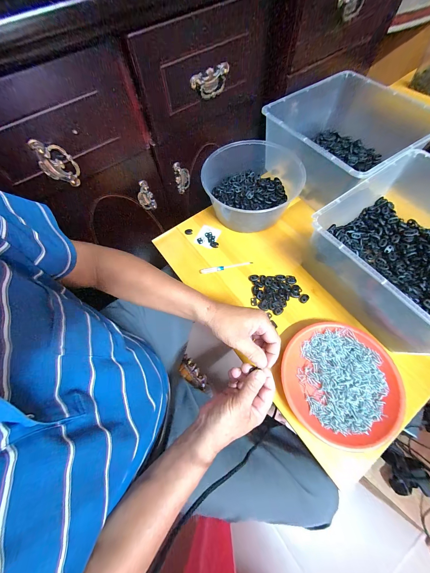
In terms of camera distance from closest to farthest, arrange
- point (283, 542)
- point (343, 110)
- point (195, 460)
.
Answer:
1. point (195, 460)
2. point (343, 110)
3. point (283, 542)

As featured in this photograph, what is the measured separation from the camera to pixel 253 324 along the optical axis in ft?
1.019

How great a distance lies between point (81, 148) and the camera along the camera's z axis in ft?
1.217

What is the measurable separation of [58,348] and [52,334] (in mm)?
16

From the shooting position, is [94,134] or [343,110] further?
[343,110]

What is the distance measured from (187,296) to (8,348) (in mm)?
207

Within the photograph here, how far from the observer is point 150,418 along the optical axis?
324mm

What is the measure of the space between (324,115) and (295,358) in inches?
26.72

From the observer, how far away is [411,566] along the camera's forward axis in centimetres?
101.3

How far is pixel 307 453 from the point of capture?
14.48 inches

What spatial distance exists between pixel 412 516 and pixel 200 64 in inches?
43.46

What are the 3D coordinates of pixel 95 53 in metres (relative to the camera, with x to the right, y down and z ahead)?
(-0.177, -0.344, 0.302)

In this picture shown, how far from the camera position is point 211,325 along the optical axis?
1.019ft

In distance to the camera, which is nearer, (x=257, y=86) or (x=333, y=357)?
(x=333, y=357)

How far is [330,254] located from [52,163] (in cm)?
53.1

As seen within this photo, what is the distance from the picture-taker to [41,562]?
150 mm

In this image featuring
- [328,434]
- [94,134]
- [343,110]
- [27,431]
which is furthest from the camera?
[343,110]

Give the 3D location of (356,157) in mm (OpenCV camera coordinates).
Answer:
(400, -363, 578)

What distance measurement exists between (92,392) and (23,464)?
84 millimetres

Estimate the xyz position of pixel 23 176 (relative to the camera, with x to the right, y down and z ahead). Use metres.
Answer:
(-0.327, -0.188, 0.350)

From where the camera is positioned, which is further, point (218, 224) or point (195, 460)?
point (218, 224)

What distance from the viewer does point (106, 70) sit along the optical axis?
12.92 inches

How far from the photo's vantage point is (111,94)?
1.179 ft
